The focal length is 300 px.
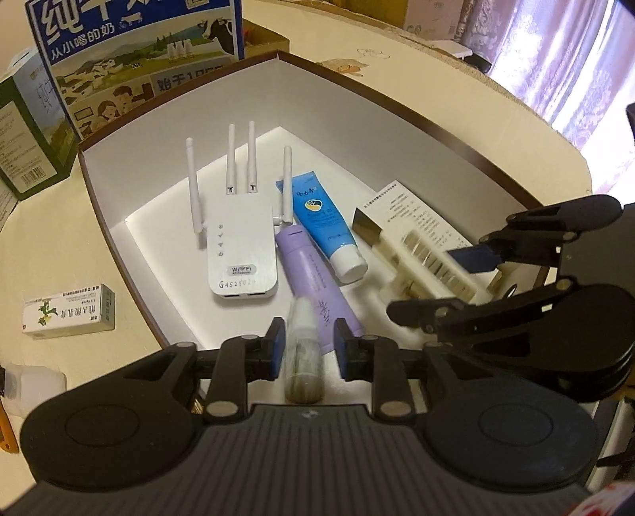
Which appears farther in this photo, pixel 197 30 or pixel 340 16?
pixel 340 16

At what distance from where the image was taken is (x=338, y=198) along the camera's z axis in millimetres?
317

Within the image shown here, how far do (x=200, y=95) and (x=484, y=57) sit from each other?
5.158ft

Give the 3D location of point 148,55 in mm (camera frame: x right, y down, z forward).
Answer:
(-166, -203, 224)

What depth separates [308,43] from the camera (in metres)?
0.57

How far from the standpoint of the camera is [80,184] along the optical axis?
0.33 metres

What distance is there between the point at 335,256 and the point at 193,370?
0.596 ft

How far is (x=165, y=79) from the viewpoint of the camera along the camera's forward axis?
0.839 feet

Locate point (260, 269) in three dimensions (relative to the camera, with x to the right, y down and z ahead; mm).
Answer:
(-37, 14, 230)

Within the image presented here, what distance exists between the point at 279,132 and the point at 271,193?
0.11 m

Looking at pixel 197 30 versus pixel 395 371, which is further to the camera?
pixel 197 30

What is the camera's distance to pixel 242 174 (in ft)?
1.09

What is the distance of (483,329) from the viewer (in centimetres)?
11.0

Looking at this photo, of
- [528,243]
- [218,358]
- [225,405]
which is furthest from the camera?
[528,243]

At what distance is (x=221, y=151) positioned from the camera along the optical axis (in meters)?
0.34

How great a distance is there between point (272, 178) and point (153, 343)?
0.713 feet

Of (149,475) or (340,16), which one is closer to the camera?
(149,475)

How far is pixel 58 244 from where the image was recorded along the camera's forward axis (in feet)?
0.91

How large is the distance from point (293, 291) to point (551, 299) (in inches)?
7.86

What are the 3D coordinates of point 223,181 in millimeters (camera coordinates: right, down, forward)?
(-98, -81, 326)

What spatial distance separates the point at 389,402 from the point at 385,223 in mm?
210

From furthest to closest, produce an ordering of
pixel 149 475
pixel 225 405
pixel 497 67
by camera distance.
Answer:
pixel 497 67
pixel 225 405
pixel 149 475

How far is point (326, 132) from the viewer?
0.32m
